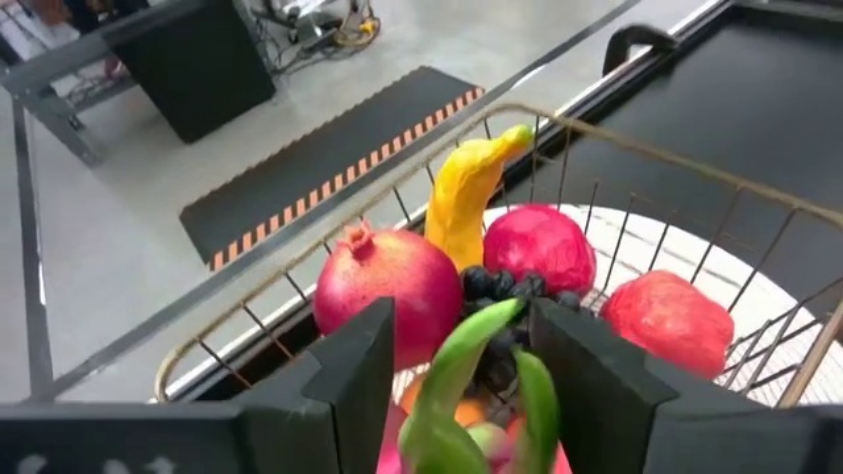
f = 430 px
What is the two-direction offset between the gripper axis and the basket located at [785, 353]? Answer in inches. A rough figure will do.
That's 9 inches right and 4 inches down.
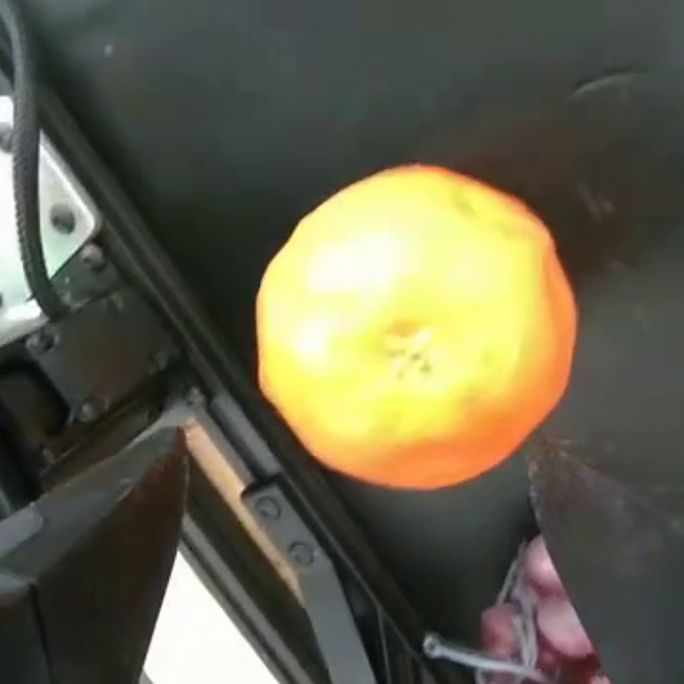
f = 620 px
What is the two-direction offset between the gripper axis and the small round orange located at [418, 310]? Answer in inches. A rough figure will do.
That's 0 inches right and 1 inch up.
